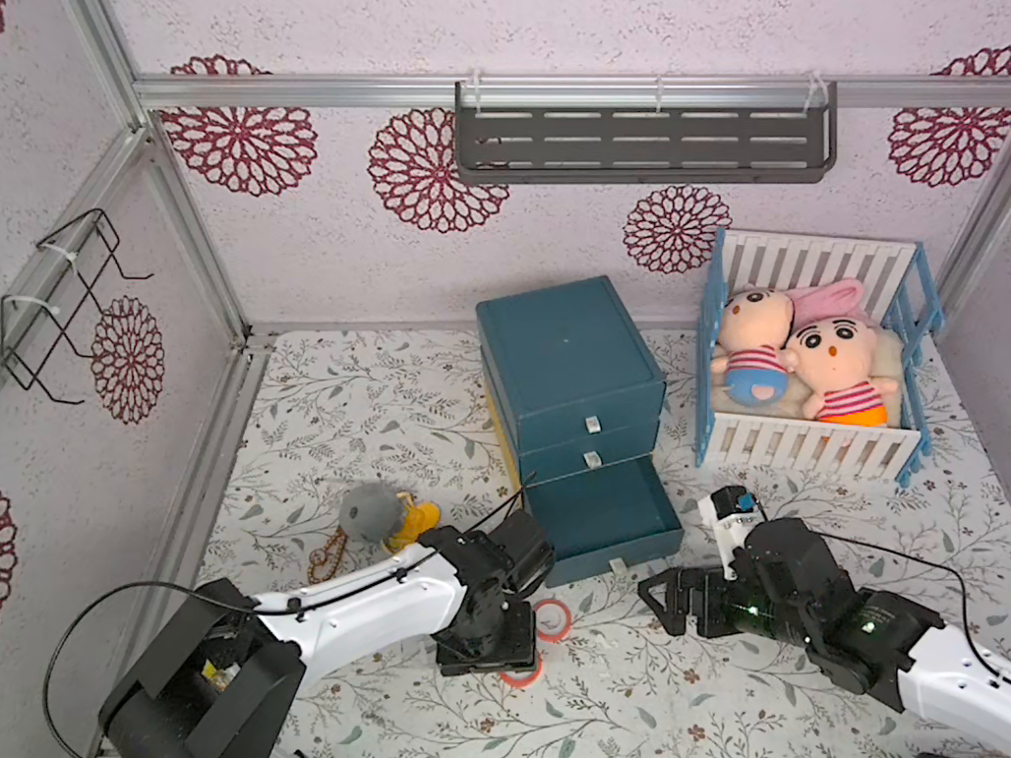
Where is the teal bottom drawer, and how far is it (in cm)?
(622, 499), 102.2 cm
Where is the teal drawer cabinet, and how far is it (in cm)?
(578, 386), 86.9 cm
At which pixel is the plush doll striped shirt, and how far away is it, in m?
(832, 357), 1.007 m
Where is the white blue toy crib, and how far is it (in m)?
(898, 284), 1.103 m
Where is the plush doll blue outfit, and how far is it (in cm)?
(756, 325), 104.7 cm
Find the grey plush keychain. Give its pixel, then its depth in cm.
(370, 513), 92.9 cm
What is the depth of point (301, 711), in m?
0.851
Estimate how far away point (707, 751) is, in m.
0.822
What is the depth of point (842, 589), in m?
0.633
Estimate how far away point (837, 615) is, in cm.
63.1
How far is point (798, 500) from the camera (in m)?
1.030
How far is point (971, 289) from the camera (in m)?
1.182
